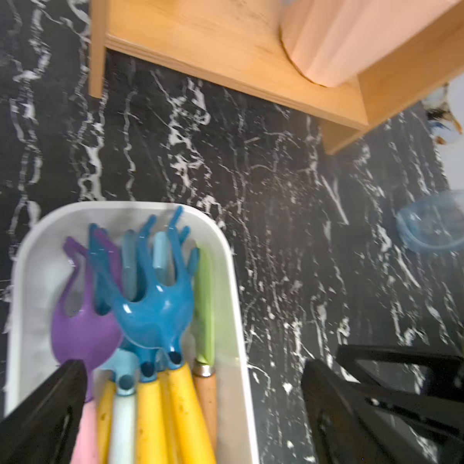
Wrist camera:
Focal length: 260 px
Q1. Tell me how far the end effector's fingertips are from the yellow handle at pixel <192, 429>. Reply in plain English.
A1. Straight-line range from the fingertips to the yellow handle at pixel <192, 429>: 130 mm.

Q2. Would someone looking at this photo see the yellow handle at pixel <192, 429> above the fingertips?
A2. No.

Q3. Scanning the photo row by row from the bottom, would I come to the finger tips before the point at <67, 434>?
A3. No.

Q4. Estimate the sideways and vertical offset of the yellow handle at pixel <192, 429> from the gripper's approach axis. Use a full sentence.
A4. The alignment correction needed for the yellow handle at pixel <192, 429> in the gripper frame is 3 mm left and 122 mm down.

